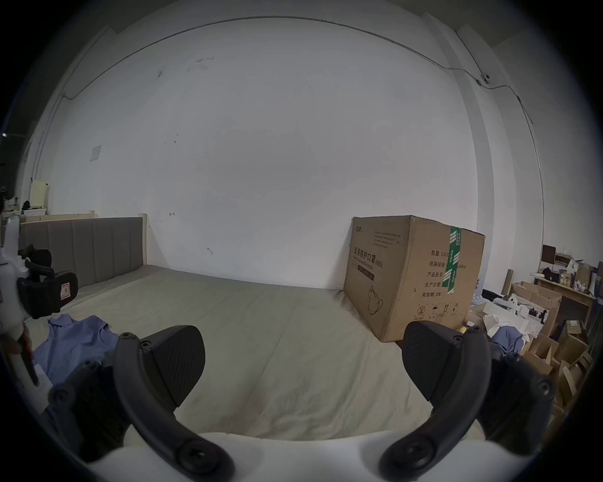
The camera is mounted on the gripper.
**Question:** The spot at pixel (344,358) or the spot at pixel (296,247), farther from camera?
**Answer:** the spot at pixel (296,247)

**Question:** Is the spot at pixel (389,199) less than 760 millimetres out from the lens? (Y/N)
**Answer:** N

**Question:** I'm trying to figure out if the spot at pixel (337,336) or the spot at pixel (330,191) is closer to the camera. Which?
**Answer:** the spot at pixel (337,336)

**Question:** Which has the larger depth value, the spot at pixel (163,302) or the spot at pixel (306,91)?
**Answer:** the spot at pixel (306,91)

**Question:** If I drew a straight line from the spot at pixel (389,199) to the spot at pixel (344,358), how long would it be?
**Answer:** approximately 1049 millimetres

